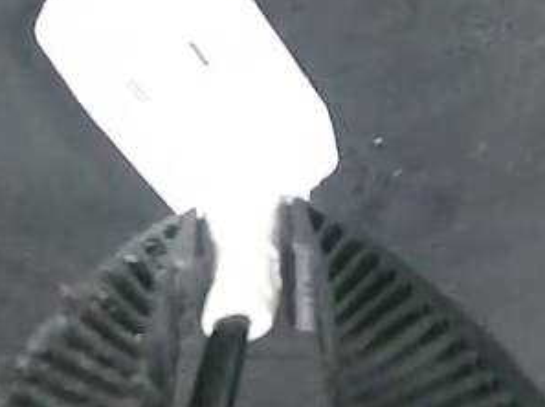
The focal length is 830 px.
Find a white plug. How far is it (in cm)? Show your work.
Pixel: (164, 48)
Edges: (123, 151), (288, 55)
Size in the image = √((288 − 123)² + (151 − 55)²) = 191 px
Real size ≈ 3.4 cm
Distance = focal length × real size / size in the image = 830 × 3.4 / 191 = 14.8 cm
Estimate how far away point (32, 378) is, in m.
0.092
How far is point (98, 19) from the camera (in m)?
0.139
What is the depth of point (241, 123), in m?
0.146
